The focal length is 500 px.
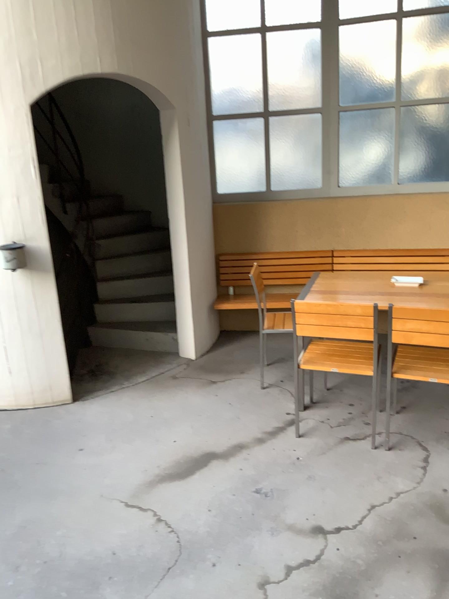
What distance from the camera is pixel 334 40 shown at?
4266 mm

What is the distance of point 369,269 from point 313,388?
51.1 inches

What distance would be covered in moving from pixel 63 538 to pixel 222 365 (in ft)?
6.80

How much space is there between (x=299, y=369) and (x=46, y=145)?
10.7 ft

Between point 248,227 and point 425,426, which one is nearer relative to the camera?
point 425,426

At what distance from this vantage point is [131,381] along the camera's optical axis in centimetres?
384

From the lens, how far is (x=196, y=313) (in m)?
4.29

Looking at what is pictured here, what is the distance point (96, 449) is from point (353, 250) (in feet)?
9.22

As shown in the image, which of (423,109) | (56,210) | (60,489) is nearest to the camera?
(60,489)

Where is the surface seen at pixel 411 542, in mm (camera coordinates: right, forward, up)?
(784, 2070, -1041)

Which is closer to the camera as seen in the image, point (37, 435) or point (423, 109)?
point (37, 435)

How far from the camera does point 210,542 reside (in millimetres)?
2109

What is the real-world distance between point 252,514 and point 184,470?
50 cm

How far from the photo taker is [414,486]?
241cm

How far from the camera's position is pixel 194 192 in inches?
167

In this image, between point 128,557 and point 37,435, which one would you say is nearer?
point 128,557

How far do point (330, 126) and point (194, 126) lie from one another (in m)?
1.23

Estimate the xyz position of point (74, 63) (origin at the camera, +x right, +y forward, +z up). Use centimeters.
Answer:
(-92, 309, 143)

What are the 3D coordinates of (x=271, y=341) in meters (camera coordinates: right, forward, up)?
(0.44, 4.52, -0.44)

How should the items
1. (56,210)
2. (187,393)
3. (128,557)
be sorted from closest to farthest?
(128,557), (187,393), (56,210)

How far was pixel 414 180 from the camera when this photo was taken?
439 centimetres

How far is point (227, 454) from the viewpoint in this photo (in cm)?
277

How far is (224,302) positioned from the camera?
4688 millimetres
